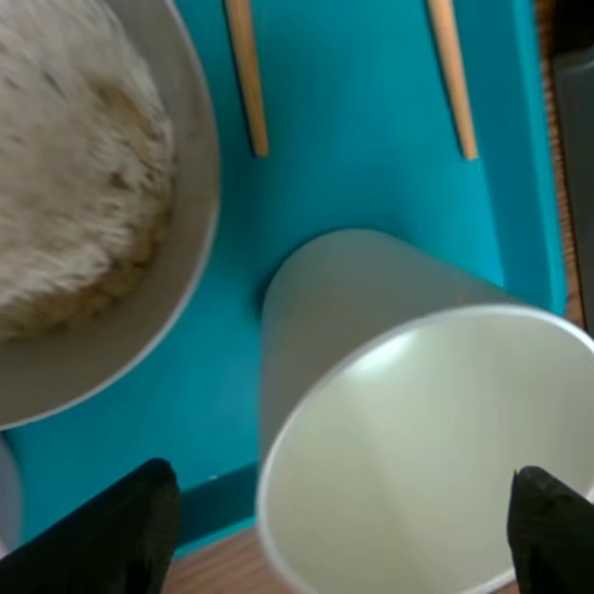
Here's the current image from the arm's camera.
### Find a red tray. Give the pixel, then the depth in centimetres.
No red tray in this image

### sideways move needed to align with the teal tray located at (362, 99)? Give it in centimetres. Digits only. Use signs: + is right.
+0.5

